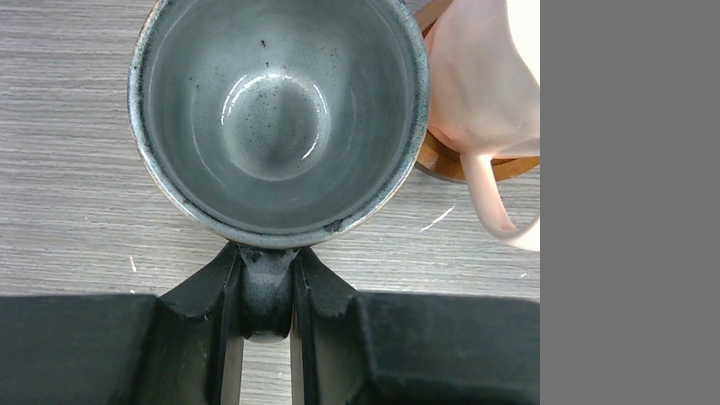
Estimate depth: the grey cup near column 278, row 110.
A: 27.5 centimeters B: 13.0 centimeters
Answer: B
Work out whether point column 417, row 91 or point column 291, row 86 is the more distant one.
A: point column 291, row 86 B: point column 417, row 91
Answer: A
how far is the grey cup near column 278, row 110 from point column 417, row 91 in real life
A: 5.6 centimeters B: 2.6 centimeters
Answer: A
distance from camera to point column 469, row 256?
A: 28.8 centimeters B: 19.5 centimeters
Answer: B
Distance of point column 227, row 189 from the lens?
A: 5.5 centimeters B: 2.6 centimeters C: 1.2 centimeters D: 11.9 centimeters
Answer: D
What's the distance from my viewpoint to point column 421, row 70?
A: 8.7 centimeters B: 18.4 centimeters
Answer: A
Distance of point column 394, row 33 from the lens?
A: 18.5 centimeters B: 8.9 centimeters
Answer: B
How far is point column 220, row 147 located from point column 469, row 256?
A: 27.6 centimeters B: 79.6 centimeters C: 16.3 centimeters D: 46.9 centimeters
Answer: C
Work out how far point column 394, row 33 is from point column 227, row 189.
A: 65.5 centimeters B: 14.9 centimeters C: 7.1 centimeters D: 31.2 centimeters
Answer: C
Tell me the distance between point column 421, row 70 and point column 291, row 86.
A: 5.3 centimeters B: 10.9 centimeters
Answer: A
